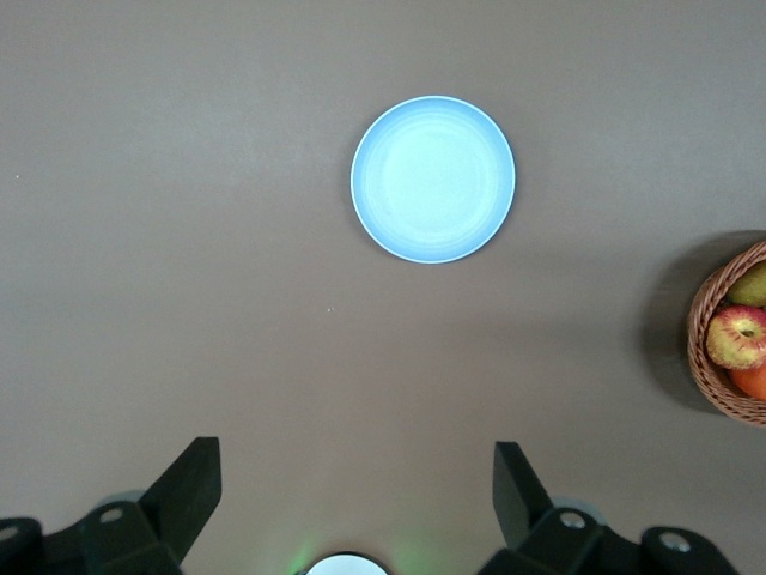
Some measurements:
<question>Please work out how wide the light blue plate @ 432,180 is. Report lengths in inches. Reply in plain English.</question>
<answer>Measured across, the light blue plate @ 432,180 comes to 8.0 inches.</answer>
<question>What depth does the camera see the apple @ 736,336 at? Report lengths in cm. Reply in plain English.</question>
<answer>From the viewpoint of this photo, the apple @ 736,336 is 52.1 centimetres away.</answer>
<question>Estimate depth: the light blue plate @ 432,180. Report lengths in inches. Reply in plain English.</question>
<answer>The light blue plate @ 432,180 has a depth from the camera of 22.9 inches.</answer>
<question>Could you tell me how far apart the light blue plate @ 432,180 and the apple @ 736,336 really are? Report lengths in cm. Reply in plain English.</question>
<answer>The estimated distance from the apple @ 736,336 to the light blue plate @ 432,180 is 39.3 centimetres.</answer>
